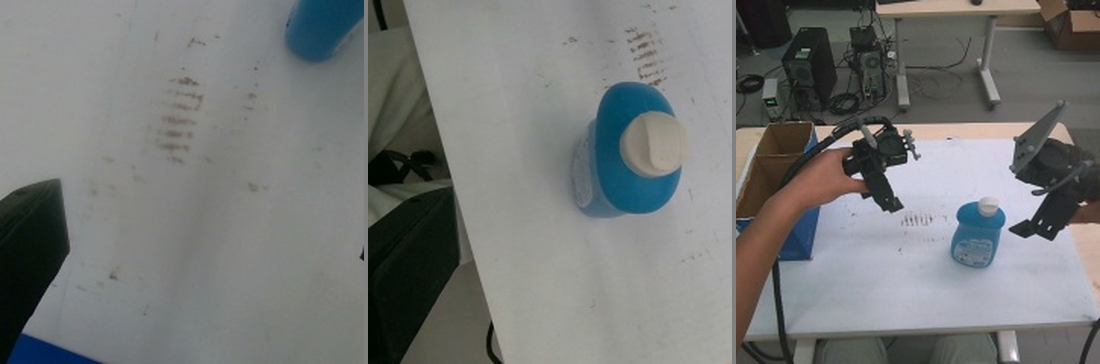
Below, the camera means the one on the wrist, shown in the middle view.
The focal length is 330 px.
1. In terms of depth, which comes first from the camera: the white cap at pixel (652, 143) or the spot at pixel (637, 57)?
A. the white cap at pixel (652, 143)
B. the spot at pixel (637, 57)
A
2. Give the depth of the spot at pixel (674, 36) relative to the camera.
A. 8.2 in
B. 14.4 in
B
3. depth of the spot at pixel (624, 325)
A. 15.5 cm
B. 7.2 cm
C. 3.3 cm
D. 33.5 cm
D
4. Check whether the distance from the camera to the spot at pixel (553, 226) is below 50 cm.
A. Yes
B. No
A
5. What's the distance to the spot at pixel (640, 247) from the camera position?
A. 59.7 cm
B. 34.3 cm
B
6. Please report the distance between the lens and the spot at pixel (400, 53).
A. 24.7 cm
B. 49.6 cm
B
